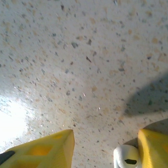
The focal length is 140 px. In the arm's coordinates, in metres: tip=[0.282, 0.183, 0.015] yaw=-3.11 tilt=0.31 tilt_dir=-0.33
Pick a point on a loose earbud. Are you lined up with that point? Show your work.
Loose earbud: pixel (126, 158)
Going straight down, the gripper lands at: (108, 130)
Offset right in the picture ≈ 0.015 m
Offset up in the picture ≈ -0.013 m
Picture right, in the arm's axes = (cos(yaw), sin(yaw)) = (cos(-3.11), sin(-3.11)) = (-1.000, -0.032)
Picture up, in the arm's axes = (-sin(yaw), cos(yaw)) = (0.032, -1.000)
Move = offset right × picture right + offset up × picture up = 0.015 × (-1.000, -0.032) + (-0.013) × (0.032, -1.000) = (-0.015, 0.013) m
Goal = tip + move = (0.282, 0.183) + (-0.015, 0.013) = (0.267, 0.196) m
Distance to move = √((-0.015)² + 0.013²) = 0.01985 m
Lined up (within 0.02 m)? 0.01985 < 0.02, so yes
